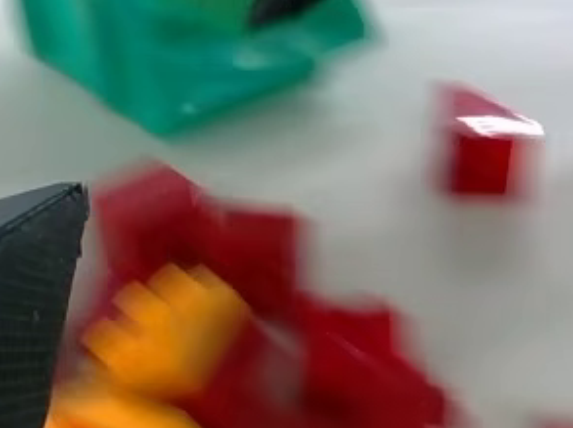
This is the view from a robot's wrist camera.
depth reading for the surface at (184, 294): 21.8 centimetres.
lens-to-surface at (380, 376) distance: 19.3 centimetres.
lens-to-surface at (270, 241) distance: 24.9 centimetres.
viewer distance to the surface at (249, 219): 25.1 centimetres.
